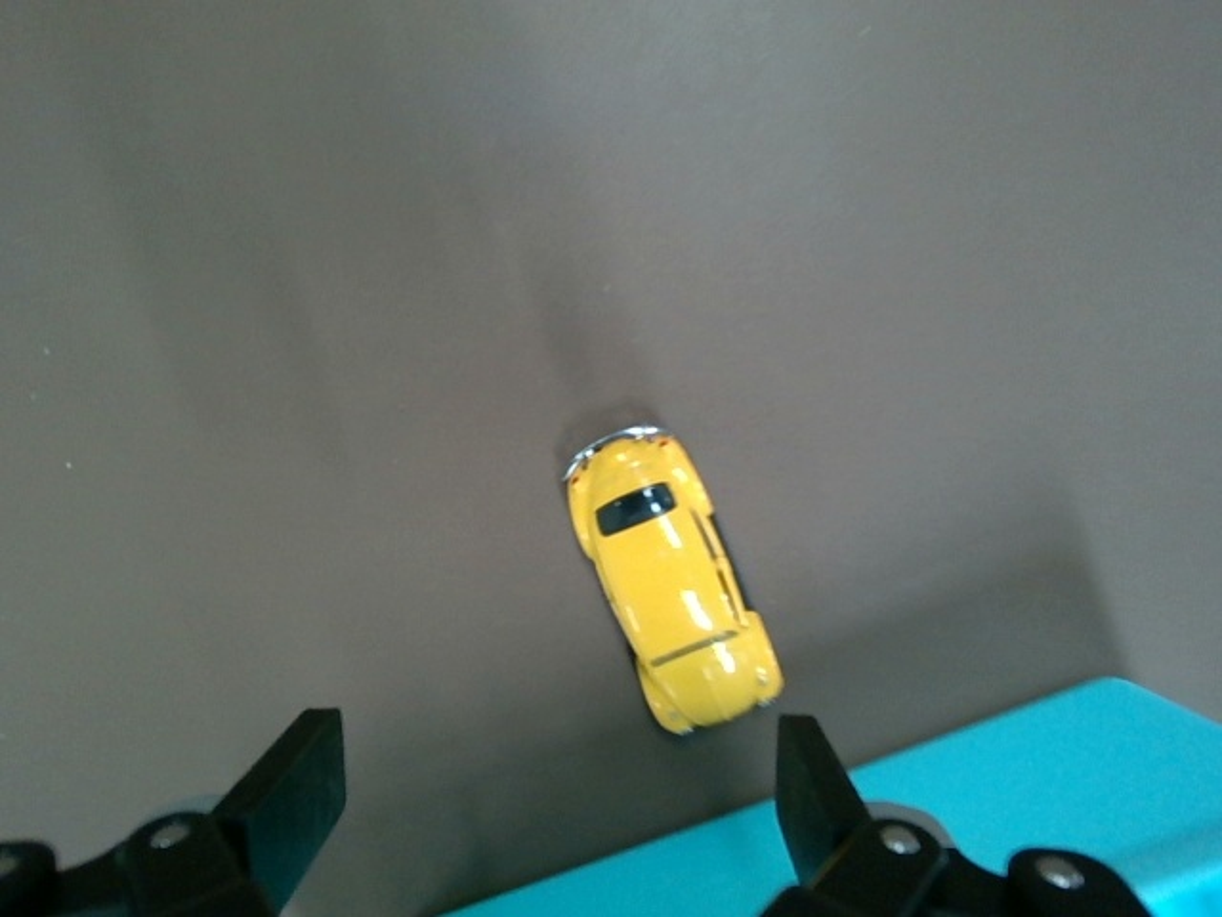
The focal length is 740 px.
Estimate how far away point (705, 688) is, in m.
0.247
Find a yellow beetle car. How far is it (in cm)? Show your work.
Pixel: (638, 497)
Opposite edges: (608, 437), (729, 719)
Span in the image = sqrt((729 - 608)**2 + (719 - 437)**2) = 307 px
Real span ~ 10.5 cm
Distance = focal length * real span / span in the image = 740 * 10.5 / 307 = 25.3 cm
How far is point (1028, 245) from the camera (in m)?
0.249
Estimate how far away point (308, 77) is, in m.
0.251
